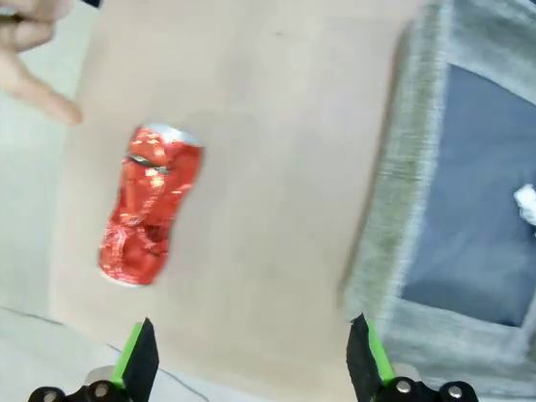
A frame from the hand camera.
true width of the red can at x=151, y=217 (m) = 0.048
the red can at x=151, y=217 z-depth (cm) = 25.8
